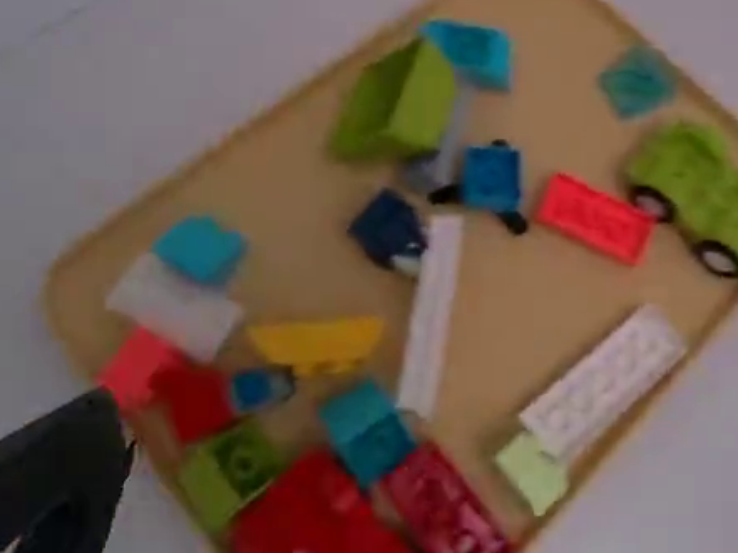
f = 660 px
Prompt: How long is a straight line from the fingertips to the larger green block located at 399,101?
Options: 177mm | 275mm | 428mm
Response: 275mm

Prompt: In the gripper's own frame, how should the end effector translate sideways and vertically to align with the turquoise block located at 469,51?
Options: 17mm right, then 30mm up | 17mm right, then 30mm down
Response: 17mm right, then 30mm down

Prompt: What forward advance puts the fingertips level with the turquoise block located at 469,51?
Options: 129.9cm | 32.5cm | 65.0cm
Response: 32.5cm

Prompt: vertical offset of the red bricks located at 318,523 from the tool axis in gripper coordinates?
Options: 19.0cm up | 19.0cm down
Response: 19.0cm down

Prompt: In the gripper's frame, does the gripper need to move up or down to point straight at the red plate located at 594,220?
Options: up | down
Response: down

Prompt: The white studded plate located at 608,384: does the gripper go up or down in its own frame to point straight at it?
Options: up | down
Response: down

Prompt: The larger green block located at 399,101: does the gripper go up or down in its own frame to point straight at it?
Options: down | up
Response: down

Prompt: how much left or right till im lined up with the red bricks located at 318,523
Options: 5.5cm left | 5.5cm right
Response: 5.5cm left

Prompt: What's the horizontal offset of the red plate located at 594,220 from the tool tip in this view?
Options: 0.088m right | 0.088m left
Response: 0.088m right

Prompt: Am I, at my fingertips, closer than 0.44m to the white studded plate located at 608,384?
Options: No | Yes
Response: Yes

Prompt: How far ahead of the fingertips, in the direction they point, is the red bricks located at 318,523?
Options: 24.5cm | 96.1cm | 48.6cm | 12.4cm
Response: 12.4cm

